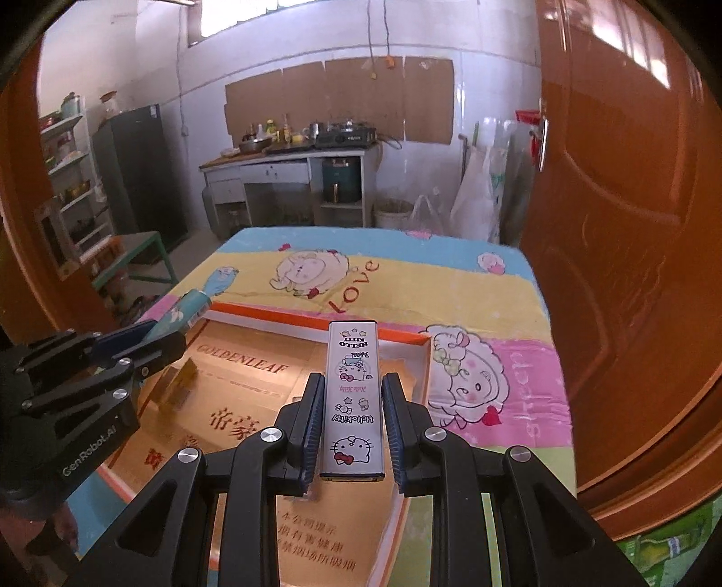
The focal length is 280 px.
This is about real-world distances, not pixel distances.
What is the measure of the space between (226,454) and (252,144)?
1.965m

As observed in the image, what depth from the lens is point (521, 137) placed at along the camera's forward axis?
1.371 metres

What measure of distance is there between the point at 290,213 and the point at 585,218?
1861 millimetres

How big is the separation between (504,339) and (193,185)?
294.3 cm

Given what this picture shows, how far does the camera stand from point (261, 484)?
56 mm

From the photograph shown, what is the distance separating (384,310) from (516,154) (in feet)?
6.018

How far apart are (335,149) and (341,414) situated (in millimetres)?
1592

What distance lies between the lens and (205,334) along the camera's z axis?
29.4cm

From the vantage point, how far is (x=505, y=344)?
266 mm

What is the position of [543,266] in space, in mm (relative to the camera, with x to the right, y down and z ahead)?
(569, -129, 705)

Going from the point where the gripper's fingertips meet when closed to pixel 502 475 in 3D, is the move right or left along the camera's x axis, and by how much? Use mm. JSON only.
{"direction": "right", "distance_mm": 41}

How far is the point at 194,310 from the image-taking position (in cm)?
16.1

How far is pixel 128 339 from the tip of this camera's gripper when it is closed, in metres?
0.144

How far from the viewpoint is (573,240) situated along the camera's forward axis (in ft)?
1.699

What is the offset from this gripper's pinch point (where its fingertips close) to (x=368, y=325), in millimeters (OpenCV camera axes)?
(5, -28, 10)

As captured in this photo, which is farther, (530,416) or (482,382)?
(482,382)

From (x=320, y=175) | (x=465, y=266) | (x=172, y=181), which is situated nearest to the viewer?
(x=465, y=266)

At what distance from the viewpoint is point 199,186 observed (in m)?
2.236

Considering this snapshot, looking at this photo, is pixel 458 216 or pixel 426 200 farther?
pixel 458 216

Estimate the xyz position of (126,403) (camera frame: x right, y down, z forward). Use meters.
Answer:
(-0.093, 0.038, 0.079)

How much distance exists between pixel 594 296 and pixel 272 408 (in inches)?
24.65

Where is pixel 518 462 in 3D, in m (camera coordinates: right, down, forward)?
(0.046, 0.043, 0.060)

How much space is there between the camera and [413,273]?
1.214 feet

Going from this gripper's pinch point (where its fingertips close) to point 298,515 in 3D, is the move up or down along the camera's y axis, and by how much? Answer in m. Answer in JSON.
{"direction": "down", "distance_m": 0.108}

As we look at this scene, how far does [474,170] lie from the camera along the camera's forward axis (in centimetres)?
118.2

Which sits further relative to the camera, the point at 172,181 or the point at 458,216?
the point at 172,181

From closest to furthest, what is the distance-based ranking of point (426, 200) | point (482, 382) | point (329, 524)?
point (329, 524), point (482, 382), point (426, 200)
